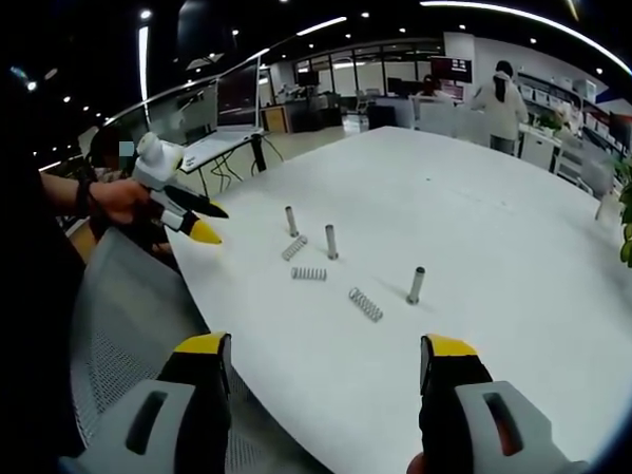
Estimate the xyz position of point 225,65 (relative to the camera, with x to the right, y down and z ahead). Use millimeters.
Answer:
(-2510, -4688, 4410)

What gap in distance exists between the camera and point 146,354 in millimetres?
179

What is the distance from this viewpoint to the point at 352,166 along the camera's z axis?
25.75 inches

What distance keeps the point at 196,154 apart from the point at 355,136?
706mm

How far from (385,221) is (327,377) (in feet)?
0.974

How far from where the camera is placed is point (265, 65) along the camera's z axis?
183.76 inches

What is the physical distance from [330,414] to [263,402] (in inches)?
2.87

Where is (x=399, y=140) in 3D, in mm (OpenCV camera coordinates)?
(356, -415, 852)

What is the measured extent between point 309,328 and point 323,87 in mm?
6380

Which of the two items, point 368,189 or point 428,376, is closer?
point 428,376

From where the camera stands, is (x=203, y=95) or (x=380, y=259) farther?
(x=203, y=95)

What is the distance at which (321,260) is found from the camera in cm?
35.0

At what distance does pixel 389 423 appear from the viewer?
150 millimetres

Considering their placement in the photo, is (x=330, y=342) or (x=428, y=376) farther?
(x=330, y=342)

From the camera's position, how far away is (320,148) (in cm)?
86.5

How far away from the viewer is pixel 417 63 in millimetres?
3897

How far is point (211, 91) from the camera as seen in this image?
4.613 m

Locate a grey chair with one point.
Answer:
(133, 342)
